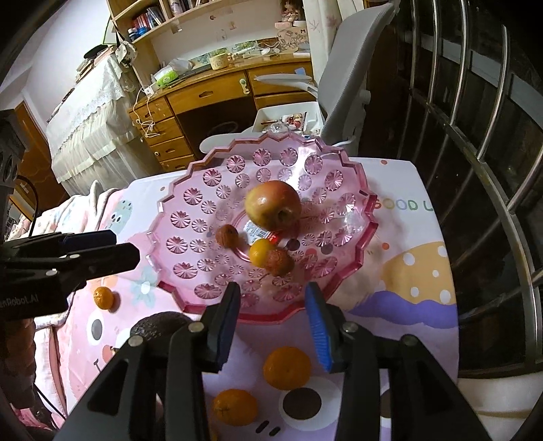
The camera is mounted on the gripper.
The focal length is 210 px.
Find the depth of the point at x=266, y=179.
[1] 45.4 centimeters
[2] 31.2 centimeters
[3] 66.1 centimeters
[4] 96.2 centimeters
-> 2
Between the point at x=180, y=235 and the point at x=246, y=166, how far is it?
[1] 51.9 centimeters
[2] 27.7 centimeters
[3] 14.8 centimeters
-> 3
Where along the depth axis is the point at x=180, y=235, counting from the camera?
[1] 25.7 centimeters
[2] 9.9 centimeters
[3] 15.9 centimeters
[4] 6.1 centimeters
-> 1
